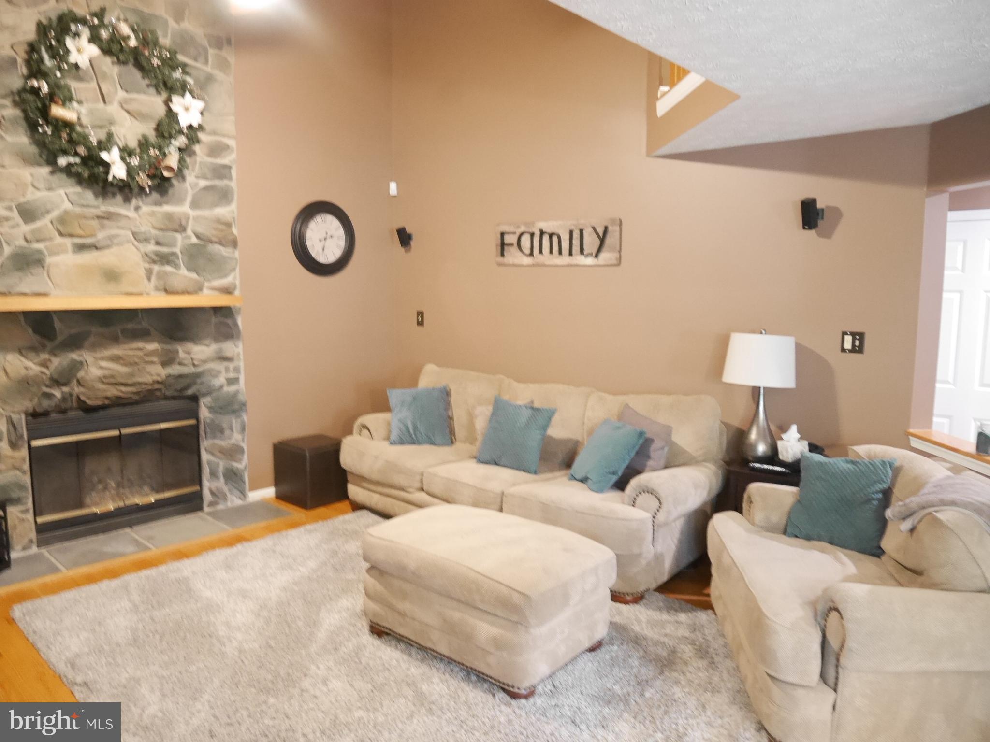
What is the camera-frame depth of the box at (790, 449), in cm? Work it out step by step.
Edges: (777, 450), (808, 450)
Real span across the view ≈ 16.5 cm
Span in the image = 808 − 777 = 31 px
Focal length ≈ 690 px
Depth = focal length × real span / span in the image = 690 × 16.5 / 31 = 367.3 cm
